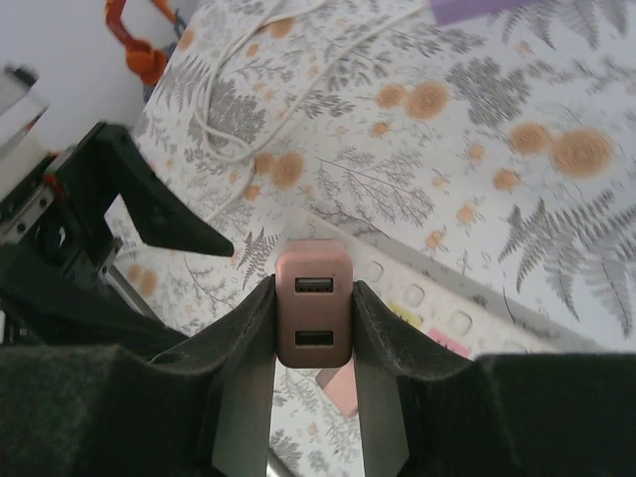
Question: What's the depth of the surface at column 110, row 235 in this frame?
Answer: 29.2 cm

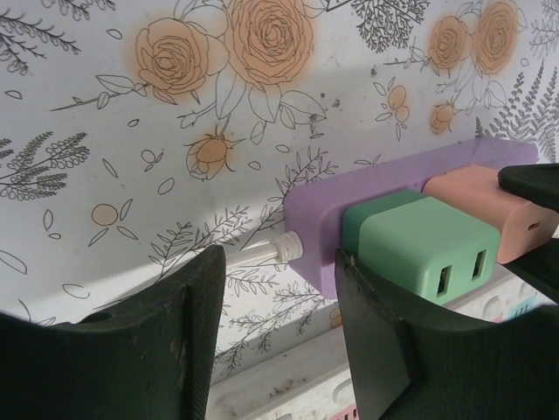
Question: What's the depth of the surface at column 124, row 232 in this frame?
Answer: 13.9 cm

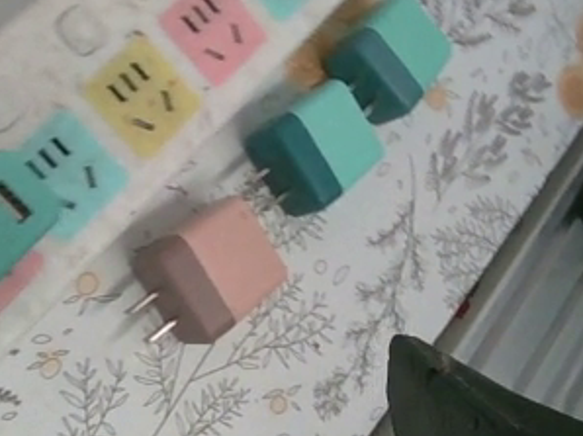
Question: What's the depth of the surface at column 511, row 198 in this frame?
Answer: 41.3 cm

